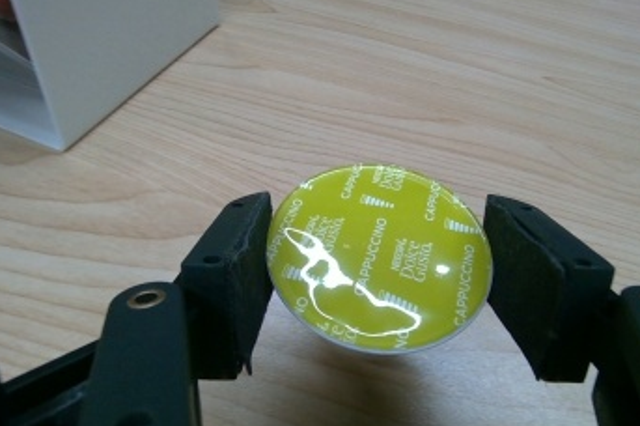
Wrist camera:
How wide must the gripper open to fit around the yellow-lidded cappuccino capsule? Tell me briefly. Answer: About 49 mm across.
